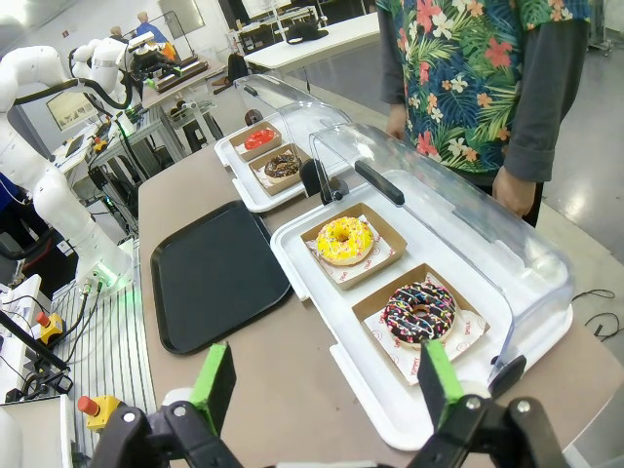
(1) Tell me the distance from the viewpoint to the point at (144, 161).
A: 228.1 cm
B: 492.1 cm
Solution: A
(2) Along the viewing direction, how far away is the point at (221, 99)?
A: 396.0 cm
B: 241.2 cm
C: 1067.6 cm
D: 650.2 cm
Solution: A
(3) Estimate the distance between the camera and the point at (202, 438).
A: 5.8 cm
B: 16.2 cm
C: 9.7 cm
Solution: C
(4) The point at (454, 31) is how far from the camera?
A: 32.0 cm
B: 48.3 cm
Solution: B
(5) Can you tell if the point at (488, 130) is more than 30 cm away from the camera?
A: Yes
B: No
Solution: A
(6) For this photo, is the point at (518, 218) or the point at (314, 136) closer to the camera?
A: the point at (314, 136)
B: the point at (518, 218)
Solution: B
